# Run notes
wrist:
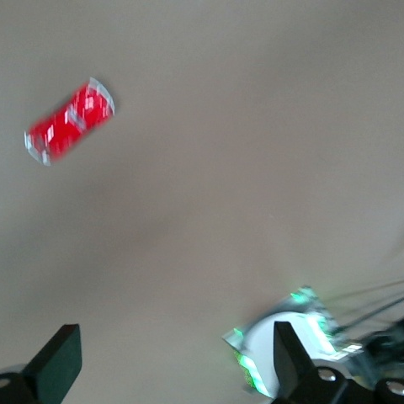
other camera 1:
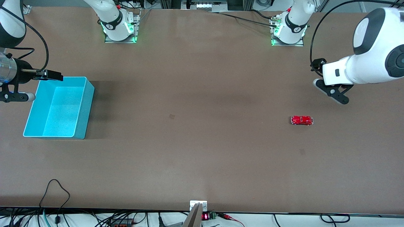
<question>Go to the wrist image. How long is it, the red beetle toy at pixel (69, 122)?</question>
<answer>127 mm</answer>
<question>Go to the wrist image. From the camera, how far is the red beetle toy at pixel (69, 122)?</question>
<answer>401 mm</answer>
